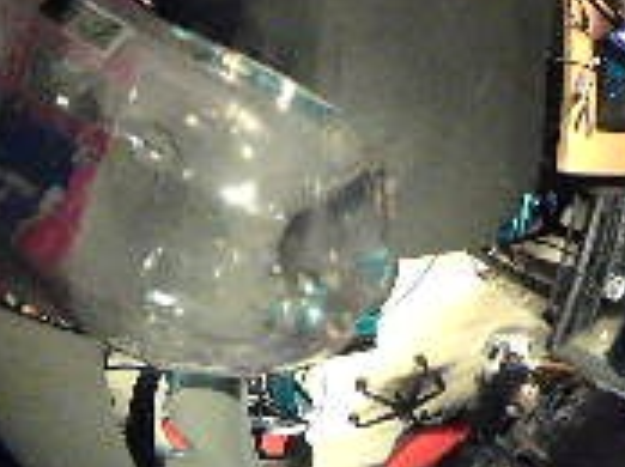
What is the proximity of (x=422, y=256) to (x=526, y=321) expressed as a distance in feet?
6.902

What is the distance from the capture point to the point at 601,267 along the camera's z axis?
459 millimetres

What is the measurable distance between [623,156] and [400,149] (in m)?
0.854

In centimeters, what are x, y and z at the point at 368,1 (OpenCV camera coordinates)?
(6.1, -28.8, 25.8)

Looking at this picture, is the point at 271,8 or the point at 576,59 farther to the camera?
the point at 576,59

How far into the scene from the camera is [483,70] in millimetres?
312

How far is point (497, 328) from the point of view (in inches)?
74.55

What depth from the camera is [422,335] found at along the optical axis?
1739 mm

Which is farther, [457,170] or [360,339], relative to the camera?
[360,339]

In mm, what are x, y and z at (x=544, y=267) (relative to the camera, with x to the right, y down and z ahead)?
(1054, 260, 1060)

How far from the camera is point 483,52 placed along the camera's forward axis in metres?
0.301

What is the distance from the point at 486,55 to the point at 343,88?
252 millimetres

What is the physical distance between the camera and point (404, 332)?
1686mm

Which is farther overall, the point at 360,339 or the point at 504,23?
the point at 360,339

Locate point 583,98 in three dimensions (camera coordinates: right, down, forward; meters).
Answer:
(0.611, -0.247, 0.373)

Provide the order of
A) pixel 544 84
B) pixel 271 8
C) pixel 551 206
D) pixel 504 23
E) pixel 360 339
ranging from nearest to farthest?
1. pixel 271 8
2. pixel 504 23
3. pixel 544 84
4. pixel 360 339
5. pixel 551 206

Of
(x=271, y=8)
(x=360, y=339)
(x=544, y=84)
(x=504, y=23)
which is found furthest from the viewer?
(x=360, y=339)

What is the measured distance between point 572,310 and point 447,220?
47.8 centimetres

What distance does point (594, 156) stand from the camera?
0.453 meters

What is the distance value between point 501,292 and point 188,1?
89.53 inches

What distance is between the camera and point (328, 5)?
0.256 metres

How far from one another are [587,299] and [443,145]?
0.618 metres

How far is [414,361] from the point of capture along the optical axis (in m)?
1.820
